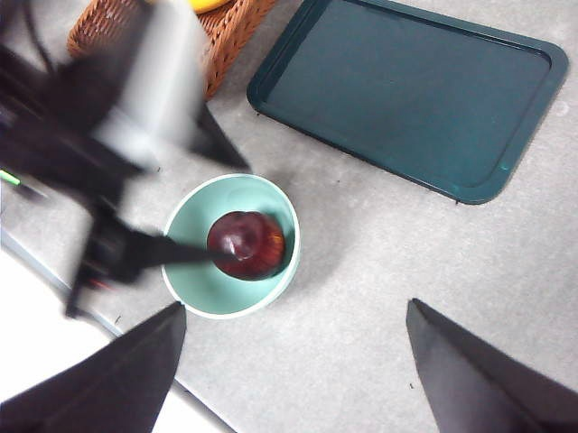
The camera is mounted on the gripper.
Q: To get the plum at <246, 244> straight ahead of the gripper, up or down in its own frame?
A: Down
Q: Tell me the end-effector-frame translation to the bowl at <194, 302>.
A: Left by 8.5cm, then down by 11.9cm, then forward by 18.6cm
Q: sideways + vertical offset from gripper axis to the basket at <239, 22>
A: Left by 5.5cm, then up by 10.3cm
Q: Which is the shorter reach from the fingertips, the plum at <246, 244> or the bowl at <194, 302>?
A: The plum
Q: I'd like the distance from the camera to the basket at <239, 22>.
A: 39.5cm
